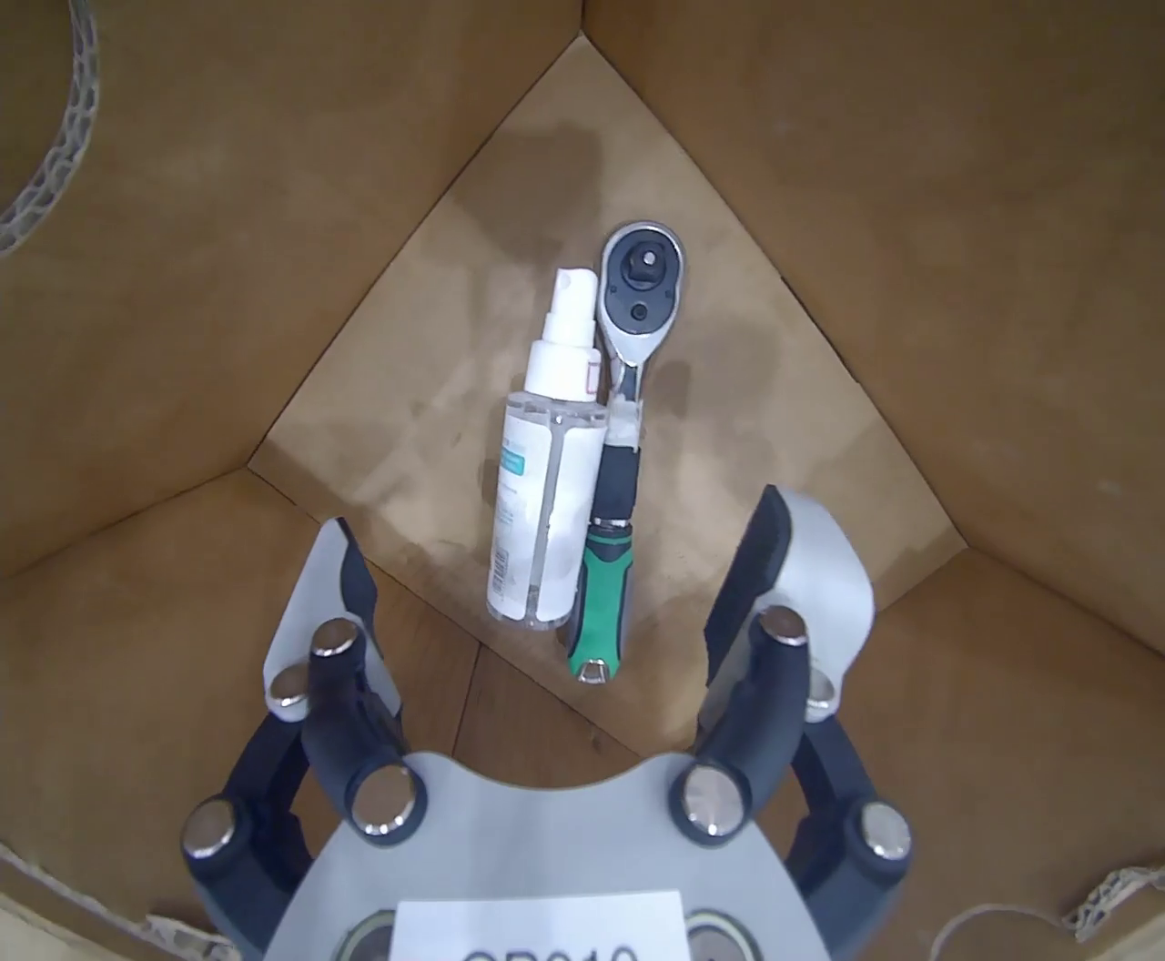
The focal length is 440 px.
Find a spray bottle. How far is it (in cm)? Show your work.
Location: (556, 425)
Endpoints: (532, 627), (573, 269)
Span in pixels = √((573 − 532)² + (627 − 269)²) = 360 px
Real span ≈ 14.1 cm
Distance = focal length × real span ÷ span in pixels = 440 × 14.1 ÷ 360 = 17.2 cm
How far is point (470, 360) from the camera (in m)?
0.187
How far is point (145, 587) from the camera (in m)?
0.130
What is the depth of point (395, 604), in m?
0.208
